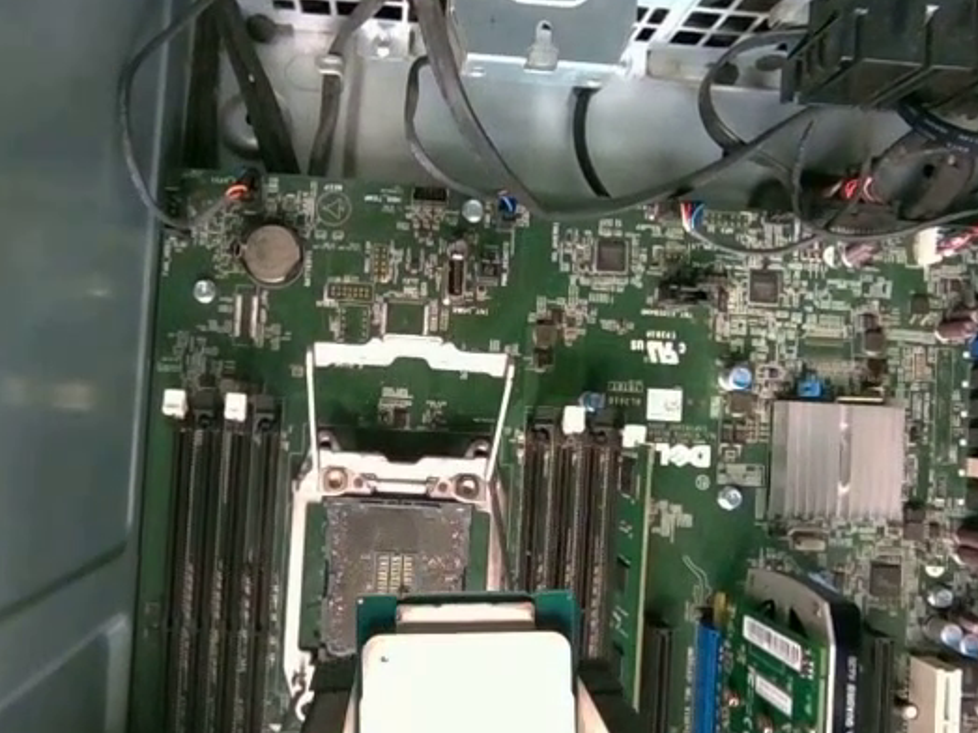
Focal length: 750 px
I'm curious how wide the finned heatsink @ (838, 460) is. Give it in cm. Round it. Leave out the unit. 5
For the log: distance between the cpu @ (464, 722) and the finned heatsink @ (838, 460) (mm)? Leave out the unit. 186
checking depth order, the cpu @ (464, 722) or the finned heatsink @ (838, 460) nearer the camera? cpu
